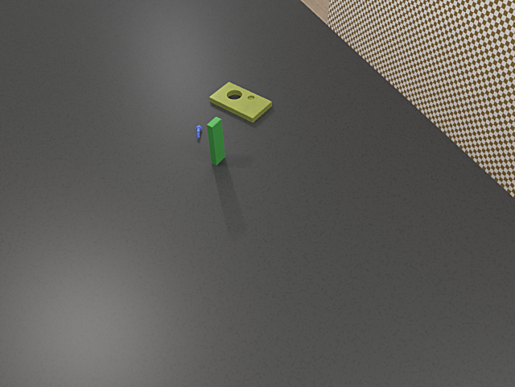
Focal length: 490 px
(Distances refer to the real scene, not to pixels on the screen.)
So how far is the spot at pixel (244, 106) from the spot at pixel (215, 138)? 11 cm
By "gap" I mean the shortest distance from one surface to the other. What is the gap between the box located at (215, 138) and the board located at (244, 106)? 7 cm
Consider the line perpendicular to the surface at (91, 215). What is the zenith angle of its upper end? 0 degrees
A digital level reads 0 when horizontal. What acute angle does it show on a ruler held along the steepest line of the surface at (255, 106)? 0 degrees
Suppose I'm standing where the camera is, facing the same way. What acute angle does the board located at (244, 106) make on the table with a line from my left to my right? 37 degrees
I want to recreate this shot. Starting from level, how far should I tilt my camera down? 49 degrees
